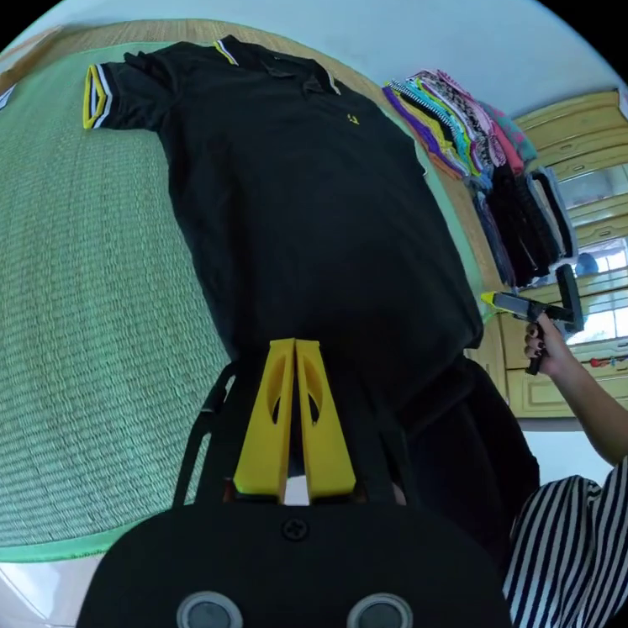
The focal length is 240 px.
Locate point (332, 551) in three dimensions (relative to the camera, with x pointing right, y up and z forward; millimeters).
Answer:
(5, -52, 35)

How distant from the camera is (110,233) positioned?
14.2 centimetres

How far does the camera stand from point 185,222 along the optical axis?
0.570ft

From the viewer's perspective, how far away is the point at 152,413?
12.7cm

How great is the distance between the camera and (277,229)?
0.225m

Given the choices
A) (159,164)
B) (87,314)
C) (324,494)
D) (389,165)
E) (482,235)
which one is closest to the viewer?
(324,494)

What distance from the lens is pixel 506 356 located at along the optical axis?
49.08 inches

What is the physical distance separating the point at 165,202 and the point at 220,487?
22.1 centimetres

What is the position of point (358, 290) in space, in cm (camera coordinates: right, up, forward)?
(5.0, 2.7, 26.5)

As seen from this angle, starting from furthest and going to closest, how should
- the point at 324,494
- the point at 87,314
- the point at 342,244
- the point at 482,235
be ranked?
the point at 482,235 → the point at 342,244 → the point at 87,314 → the point at 324,494

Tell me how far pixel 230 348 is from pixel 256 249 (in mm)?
92

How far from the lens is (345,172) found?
32.0 cm

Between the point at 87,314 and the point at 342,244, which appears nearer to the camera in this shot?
the point at 87,314

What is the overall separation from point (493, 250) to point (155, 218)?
47.31 inches

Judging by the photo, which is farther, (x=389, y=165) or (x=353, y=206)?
(x=389, y=165)

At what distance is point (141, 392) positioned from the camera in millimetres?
128

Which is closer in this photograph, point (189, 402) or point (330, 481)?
point (330, 481)

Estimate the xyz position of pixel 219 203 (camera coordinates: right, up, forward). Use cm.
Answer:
(-7.9, 9.9, 18.6)

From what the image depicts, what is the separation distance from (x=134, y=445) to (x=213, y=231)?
17.3 centimetres

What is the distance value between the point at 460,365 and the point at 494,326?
1.321 meters

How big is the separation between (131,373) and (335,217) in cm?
26.2

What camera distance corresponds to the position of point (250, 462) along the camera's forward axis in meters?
0.060

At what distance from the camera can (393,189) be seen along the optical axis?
1.289ft
